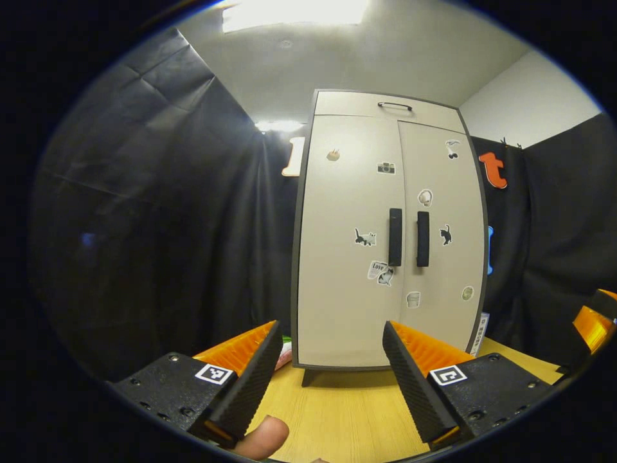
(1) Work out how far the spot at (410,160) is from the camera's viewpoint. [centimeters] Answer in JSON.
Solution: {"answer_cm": 35.6}
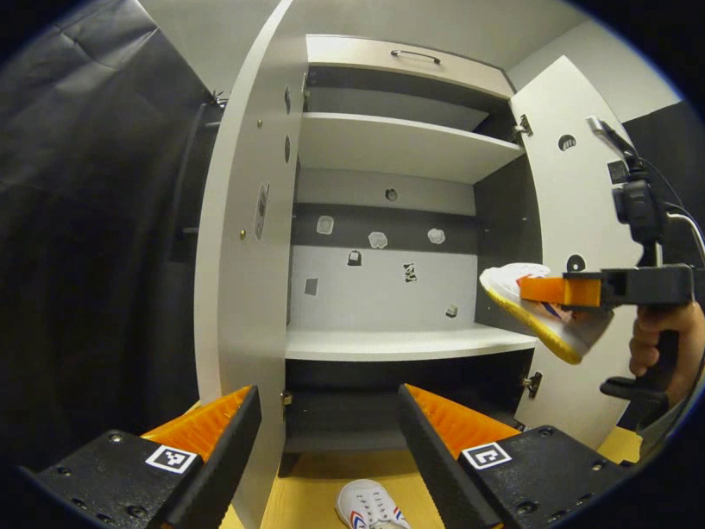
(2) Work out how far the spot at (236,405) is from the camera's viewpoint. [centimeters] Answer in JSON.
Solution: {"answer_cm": 12.0}
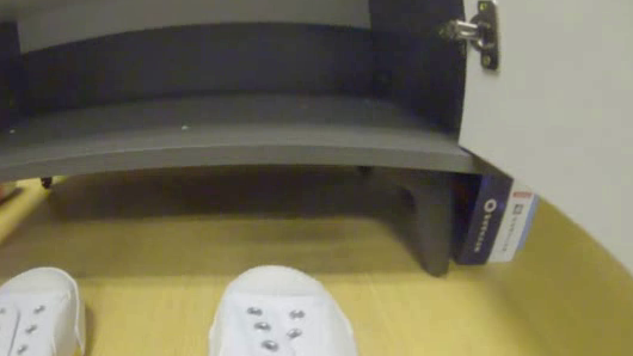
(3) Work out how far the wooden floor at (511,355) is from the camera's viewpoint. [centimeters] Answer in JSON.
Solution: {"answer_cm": 24.3}
